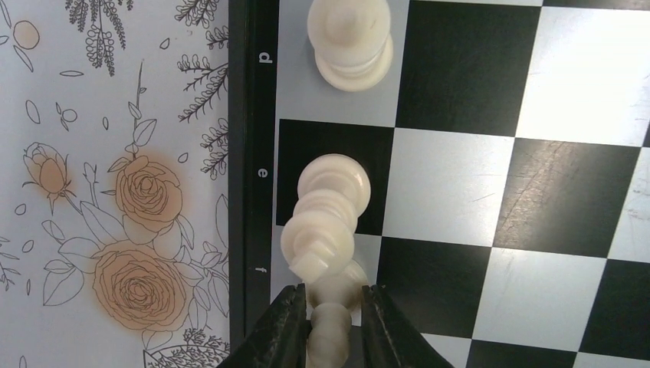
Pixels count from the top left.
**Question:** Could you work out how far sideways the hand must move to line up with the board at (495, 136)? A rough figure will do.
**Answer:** 4 centimetres to the right

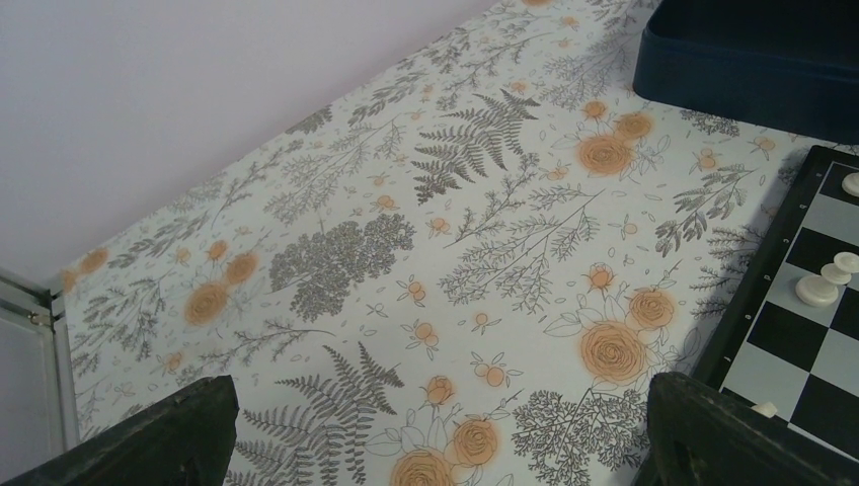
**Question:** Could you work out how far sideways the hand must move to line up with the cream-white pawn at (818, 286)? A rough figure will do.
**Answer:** 22 centimetres to the right

